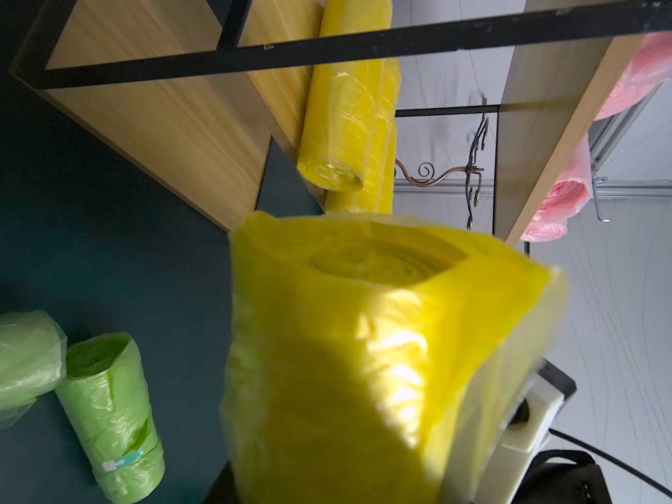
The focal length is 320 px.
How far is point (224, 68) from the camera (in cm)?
15.6
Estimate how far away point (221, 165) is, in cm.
39.4
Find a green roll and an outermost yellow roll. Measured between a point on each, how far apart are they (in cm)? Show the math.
Green roll: pixel (103, 395), depth ≈ 23.7 cm
Outermost yellow roll: pixel (333, 158), depth ≈ 20.6 cm
Difference in the image plane ≈ 22.9 cm
Depth difference = 23.7 - 20.6 = 3.1 cm
Straight-line distance = sqrt(difference in the image plane^2 + depth difference^2) = sqrt(22.9^2 + 3.1^2) = 23.1 cm
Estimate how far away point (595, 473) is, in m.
0.144
